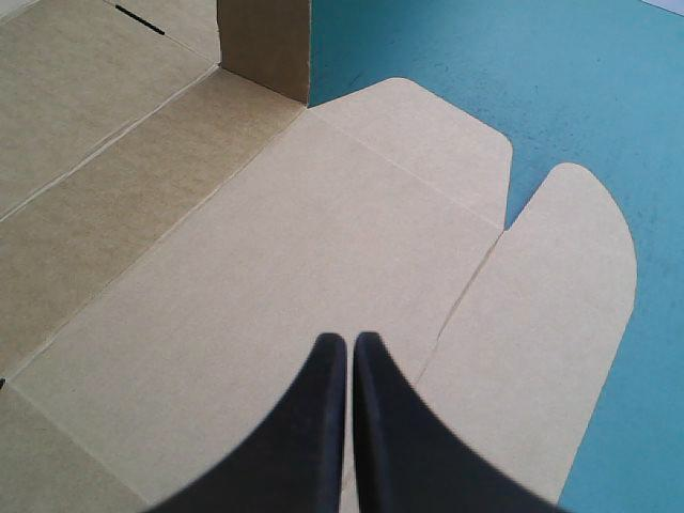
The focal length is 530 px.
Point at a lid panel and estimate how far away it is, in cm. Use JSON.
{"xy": [322, 246], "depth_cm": 36.6}
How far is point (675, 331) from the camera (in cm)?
36.5
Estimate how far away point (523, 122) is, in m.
0.47
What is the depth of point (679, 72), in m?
0.53
